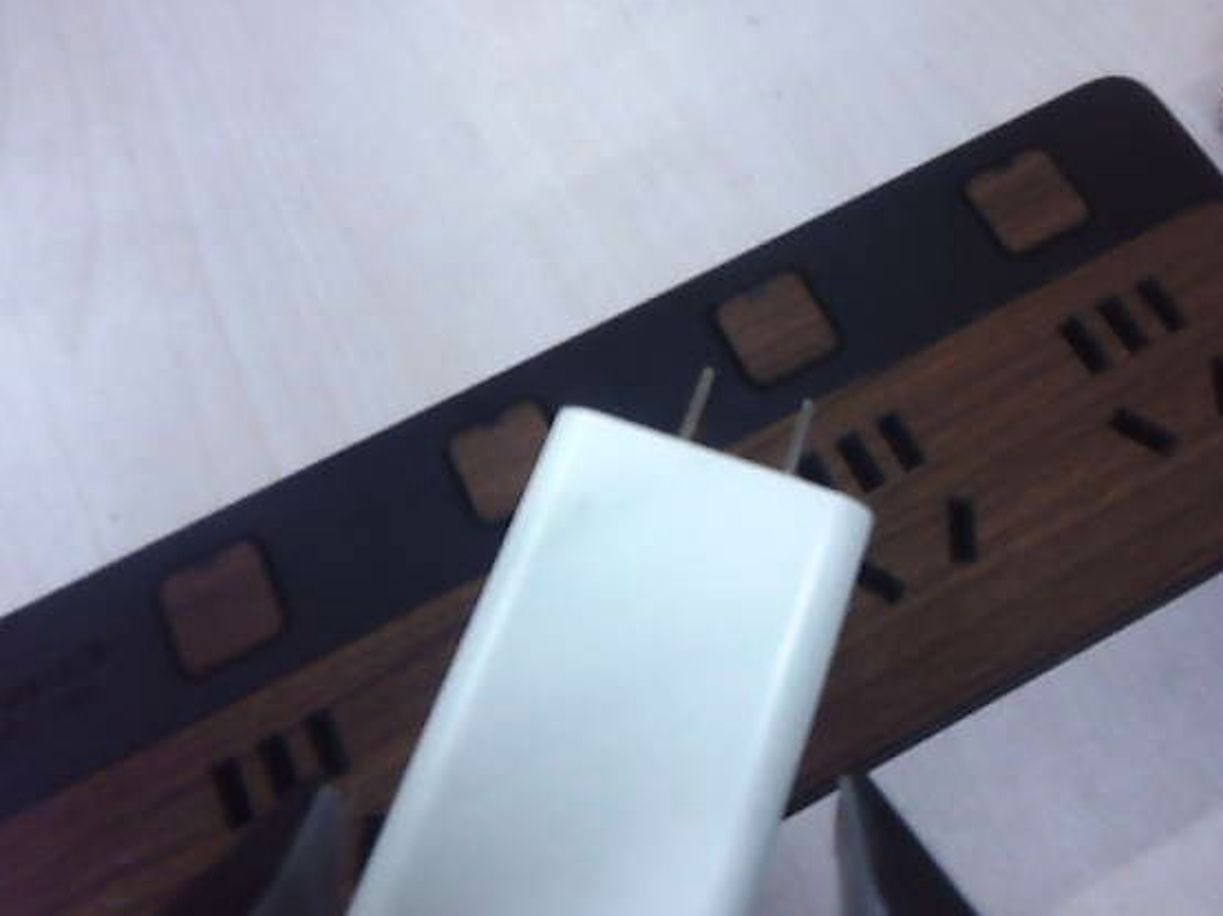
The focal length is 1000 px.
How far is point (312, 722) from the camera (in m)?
0.128
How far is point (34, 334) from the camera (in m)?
0.185
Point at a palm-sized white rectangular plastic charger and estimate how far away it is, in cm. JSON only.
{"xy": [599, 773], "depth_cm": 8.2}
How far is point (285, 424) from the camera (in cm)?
17.6
